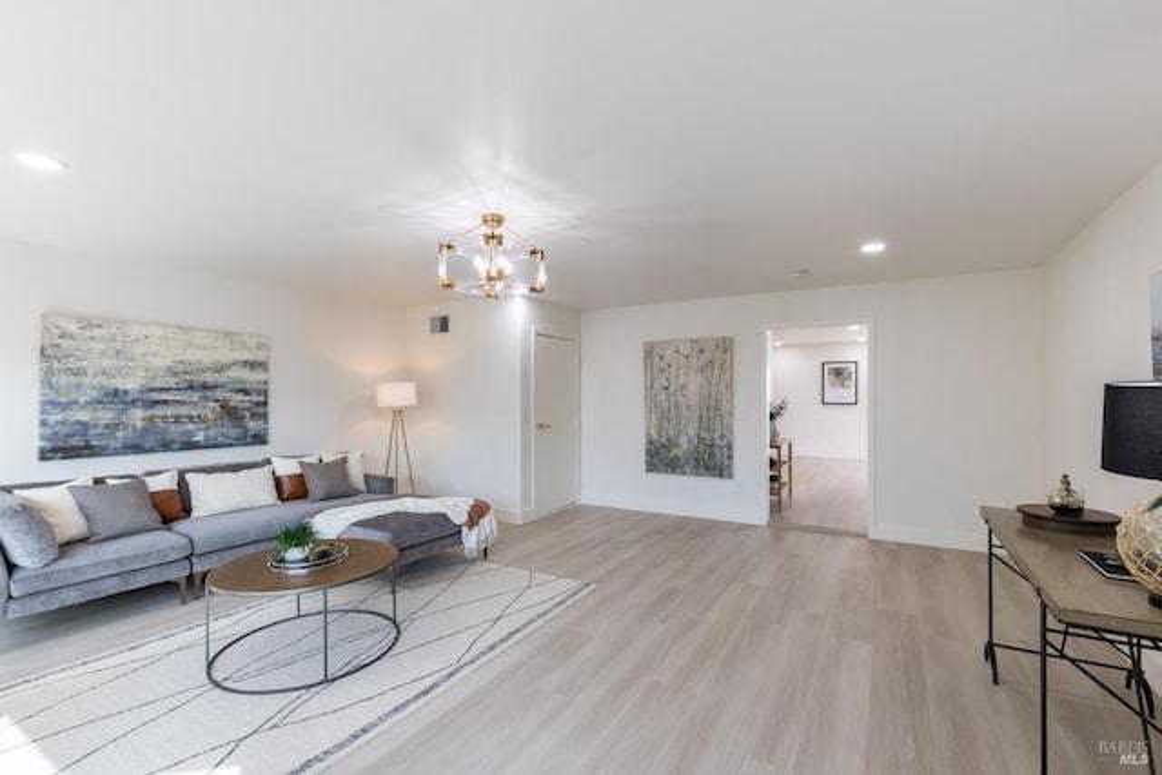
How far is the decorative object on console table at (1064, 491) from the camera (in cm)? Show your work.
Edges: (1066, 473), (1066, 514)
Physical size ≈ 18.1 cm
Size in the image = 514 - 473 = 41 px
Focal length ≈ 530 px
Depth = focal length · physical size / size in the image = 530 · 18.1 / 41 = 234.0 cm
